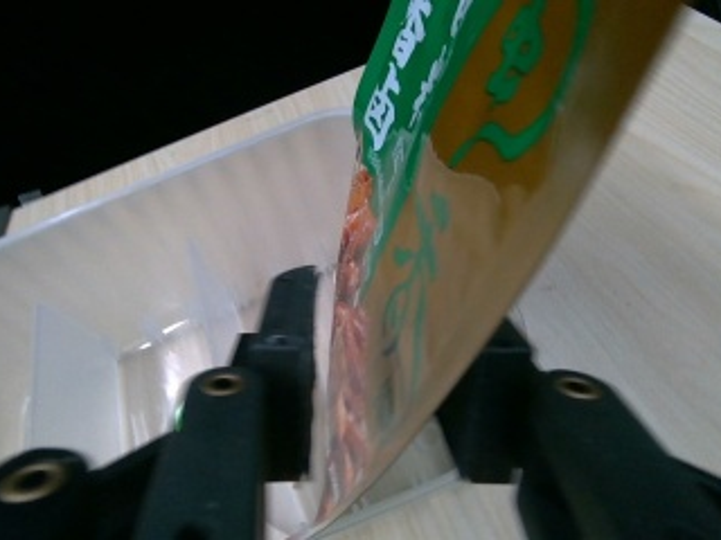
The photo places the spot at (357, 507) at a depth of 202 mm.
The camera depth at the spot at (104, 318) is 240 mm.
As far as I can tell, the spot at (77, 437) is 214 mm from the camera.
The spot at (122, 286) lies at roughly 230 mm from the camera.
The spot at (713, 156) has a depth from the camera of 279 mm.
The photo places the spot at (519, 354) at a depth of 77 mm.
The camera sees the spot at (118, 383) at a depth of 252 mm.
